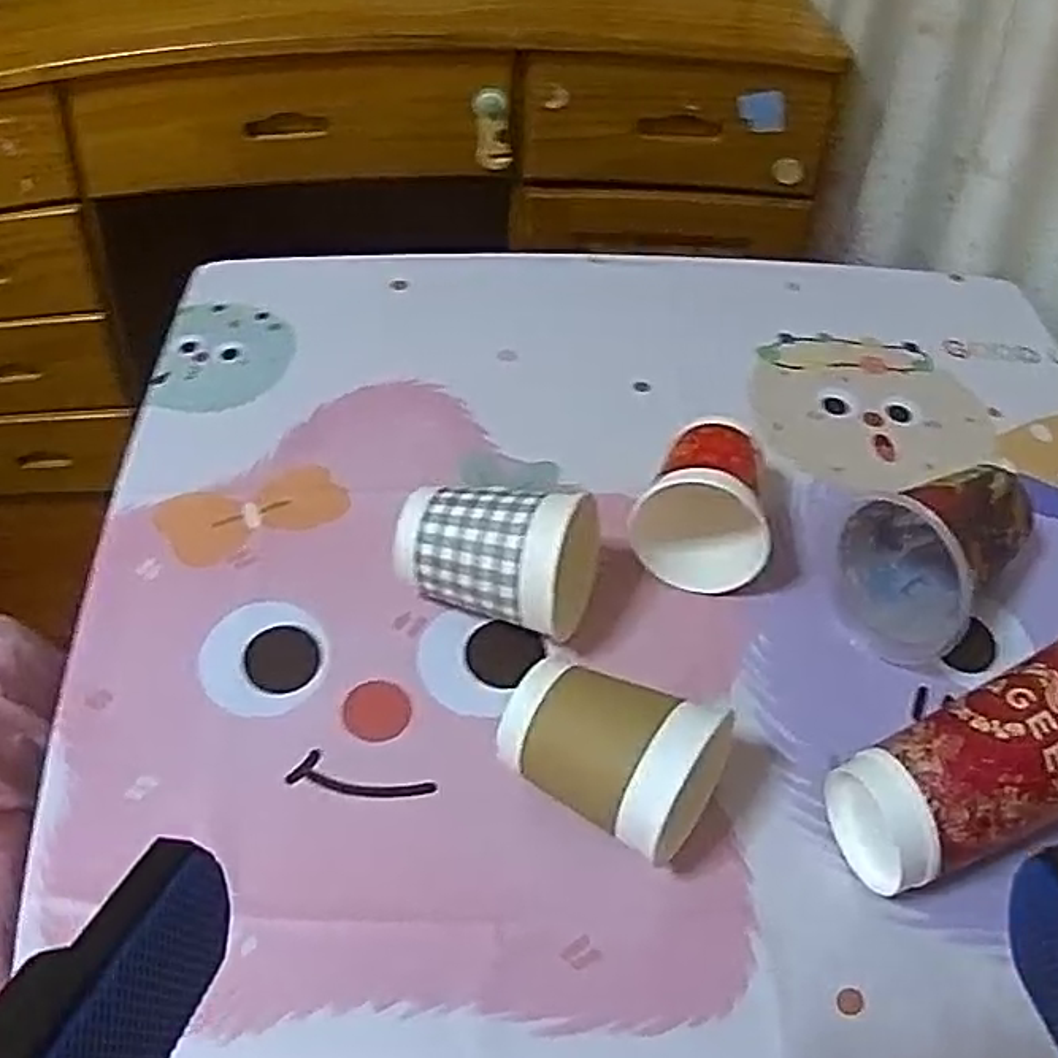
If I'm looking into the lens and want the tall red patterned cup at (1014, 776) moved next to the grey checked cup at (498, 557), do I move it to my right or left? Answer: right
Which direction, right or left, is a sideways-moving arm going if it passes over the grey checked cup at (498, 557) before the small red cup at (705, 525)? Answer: right
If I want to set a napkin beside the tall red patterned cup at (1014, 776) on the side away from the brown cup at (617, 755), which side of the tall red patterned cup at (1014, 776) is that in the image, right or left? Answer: right
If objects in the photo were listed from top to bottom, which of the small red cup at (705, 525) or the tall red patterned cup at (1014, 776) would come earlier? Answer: the small red cup
